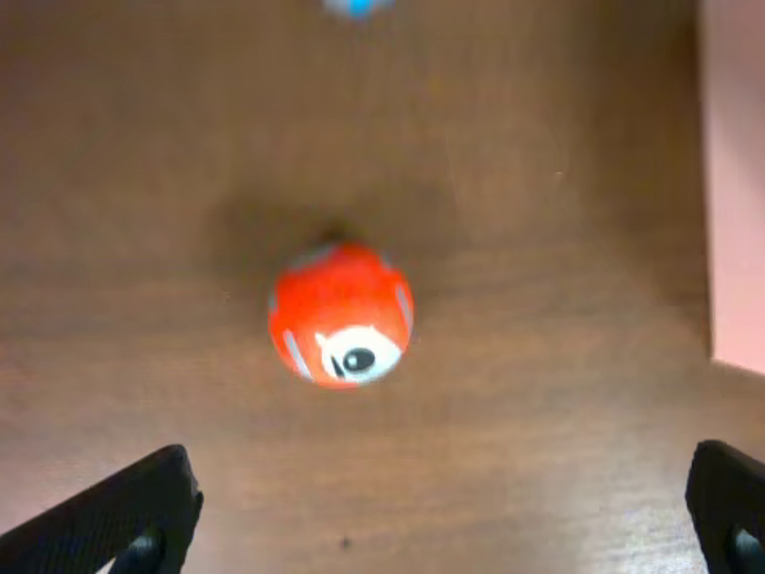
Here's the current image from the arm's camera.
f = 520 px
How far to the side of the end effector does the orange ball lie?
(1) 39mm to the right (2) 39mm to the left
(2)

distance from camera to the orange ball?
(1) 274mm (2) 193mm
(2)

